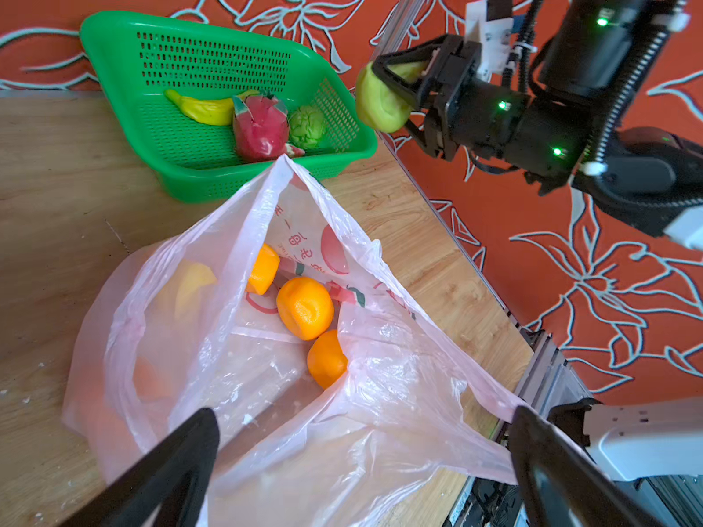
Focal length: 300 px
the spot at (632, 317) camera depth	56 cm
the yellow-green fruit near (371, 104) depth	32 cm
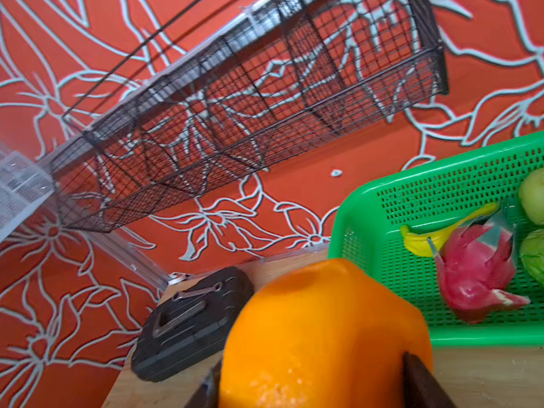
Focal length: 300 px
the dragon fruit near (474, 266) camera depth	31 cm
the spot at (213, 334) depth	56 cm
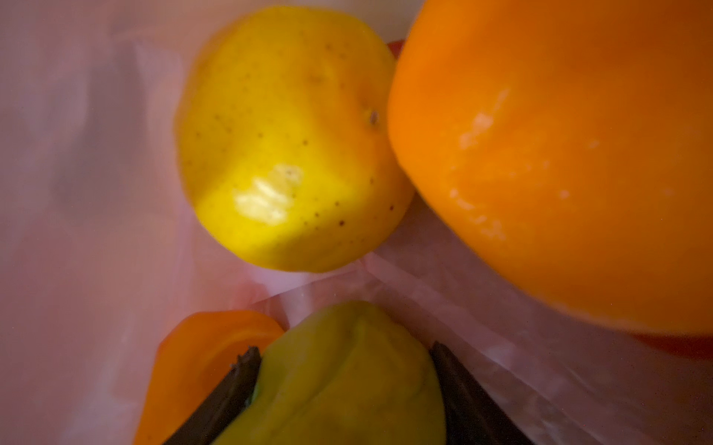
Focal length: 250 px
the yellow-green fruit near (347, 377) camera depth	7 cm
the spot at (251, 94) depth	6 cm
